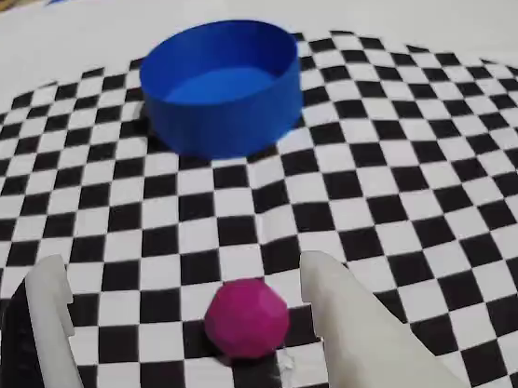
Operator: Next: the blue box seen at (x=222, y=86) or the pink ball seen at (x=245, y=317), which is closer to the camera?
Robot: Looks like the pink ball.
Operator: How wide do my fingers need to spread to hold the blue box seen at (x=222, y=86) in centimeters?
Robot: Just about 9.1 centimeters.
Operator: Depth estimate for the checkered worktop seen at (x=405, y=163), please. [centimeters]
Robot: About 28.6 centimeters from the camera.
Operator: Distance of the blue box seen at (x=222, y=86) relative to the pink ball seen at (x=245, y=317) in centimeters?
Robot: About 20.5 centimeters, straight-line.
